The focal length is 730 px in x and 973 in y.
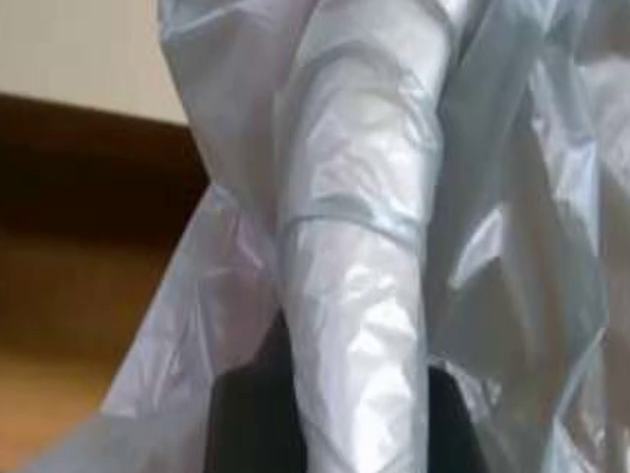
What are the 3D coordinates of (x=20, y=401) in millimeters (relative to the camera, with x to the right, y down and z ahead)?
(-203, 85, 478)

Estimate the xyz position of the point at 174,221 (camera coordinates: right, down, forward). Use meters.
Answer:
(-0.128, -0.009, 0.654)

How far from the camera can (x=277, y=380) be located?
0.120m

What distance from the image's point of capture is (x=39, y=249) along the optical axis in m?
0.576

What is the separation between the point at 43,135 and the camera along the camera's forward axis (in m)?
0.657

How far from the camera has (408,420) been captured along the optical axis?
3.91 inches

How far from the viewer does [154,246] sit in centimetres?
62.4

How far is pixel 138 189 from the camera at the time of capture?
66.7 cm

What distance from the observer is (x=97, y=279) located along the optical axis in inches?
22.66

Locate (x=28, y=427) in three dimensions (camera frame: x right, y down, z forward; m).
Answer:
(-0.193, 0.096, 0.467)

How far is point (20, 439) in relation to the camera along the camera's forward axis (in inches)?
18.09

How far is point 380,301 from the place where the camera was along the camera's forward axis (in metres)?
0.104
